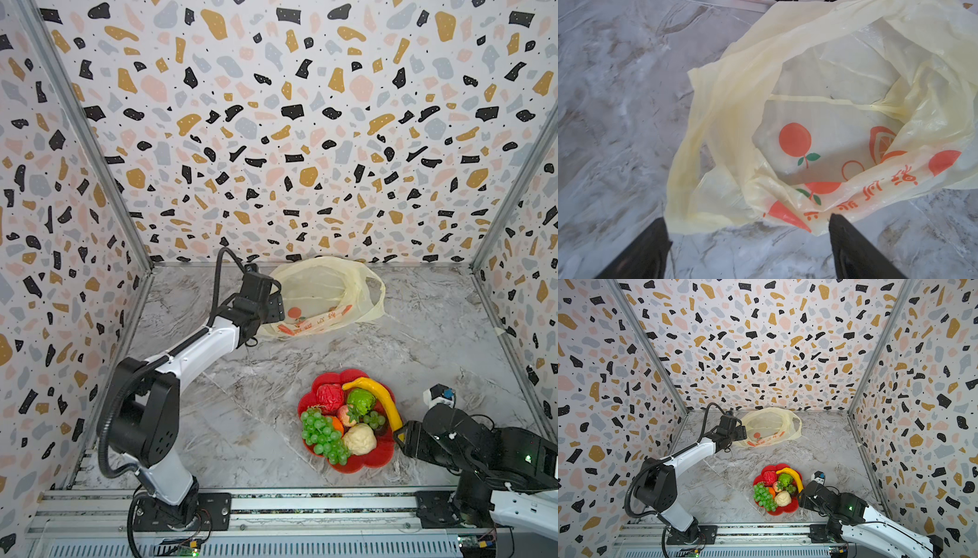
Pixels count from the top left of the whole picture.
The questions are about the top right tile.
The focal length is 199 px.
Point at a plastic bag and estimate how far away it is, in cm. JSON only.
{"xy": [946, 52], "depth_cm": 23.2}
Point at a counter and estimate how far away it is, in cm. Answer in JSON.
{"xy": [577, 83], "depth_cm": 25.0}
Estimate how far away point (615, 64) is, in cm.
26.6
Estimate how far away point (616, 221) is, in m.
0.208
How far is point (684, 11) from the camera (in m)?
0.313
